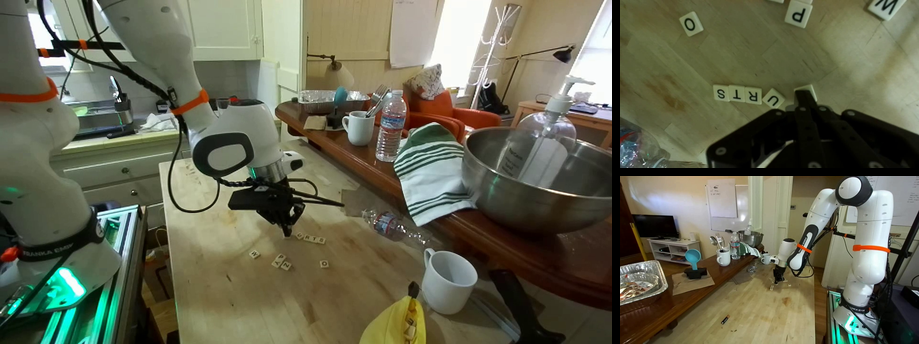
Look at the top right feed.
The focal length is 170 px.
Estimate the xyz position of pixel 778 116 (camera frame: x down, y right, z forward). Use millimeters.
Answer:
(21, 5, 116)

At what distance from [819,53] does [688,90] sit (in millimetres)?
156

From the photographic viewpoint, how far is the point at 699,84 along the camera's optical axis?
19.9cm

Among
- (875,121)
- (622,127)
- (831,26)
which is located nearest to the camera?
(875,121)

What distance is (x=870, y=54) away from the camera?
0.147 metres

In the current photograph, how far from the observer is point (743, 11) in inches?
6.10

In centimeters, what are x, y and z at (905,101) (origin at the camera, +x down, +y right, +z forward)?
(1.5, 12.3, 15.7)

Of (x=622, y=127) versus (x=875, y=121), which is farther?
(x=622, y=127)

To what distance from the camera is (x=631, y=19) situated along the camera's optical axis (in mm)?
183

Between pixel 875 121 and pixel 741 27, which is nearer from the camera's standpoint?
pixel 875 121

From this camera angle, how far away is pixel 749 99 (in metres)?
0.187

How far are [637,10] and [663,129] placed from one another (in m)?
0.159

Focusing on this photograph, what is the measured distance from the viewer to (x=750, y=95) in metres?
0.185

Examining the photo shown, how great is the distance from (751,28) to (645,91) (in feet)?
0.557

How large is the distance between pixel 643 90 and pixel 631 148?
0.090 metres

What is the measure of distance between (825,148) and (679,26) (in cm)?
17.4

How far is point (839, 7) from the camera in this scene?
0.451 feet

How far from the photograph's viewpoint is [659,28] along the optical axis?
180mm

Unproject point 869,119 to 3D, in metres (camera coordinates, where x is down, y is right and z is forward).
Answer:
(0.023, 0.065, 0.114)

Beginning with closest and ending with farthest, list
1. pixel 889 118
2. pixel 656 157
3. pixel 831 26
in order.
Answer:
pixel 831 26 → pixel 889 118 → pixel 656 157

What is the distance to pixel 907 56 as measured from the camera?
0.141 meters

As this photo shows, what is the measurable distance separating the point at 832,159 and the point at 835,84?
0.095 metres

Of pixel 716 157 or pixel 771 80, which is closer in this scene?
pixel 716 157
